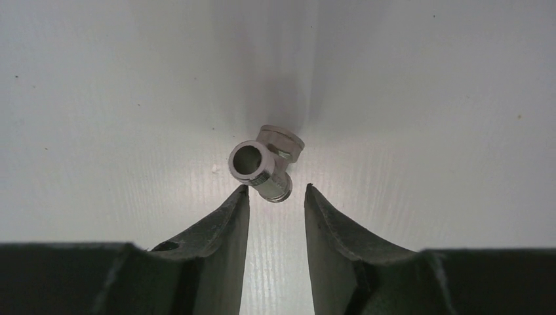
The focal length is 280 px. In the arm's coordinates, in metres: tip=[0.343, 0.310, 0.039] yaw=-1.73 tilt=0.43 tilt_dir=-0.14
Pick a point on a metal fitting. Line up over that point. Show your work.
Metal fitting: pixel (261, 157)
Going straight down, the gripper lands at: (277, 189)
Error right in the image ~ -0.006 m
Error up in the image ~ 0.026 m
Image right, in the arm's axes = (cos(yaw), sin(yaw)) = (cos(-1.73), sin(-1.73)) = (-0.159, -0.987)
Image up, in the arm's axes = (-sin(yaw), cos(yaw)) = (0.987, -0.159)
Move = error right * image right + error up * image up = -0.006 * (-0.159, -0.987) + 0.026 * (0.987, -0.159) = (0.027, 0.002) m
New position = tip + move = (0.343, 0.310) + (0.027, 0.002) = (0.370, 0.312) m
Distance to move = sqrt(0.027**2 + 0.002**2) = 0.027 m
Lined up to begin with (within 0.02 m)? 0.027 >= 0.02, so no
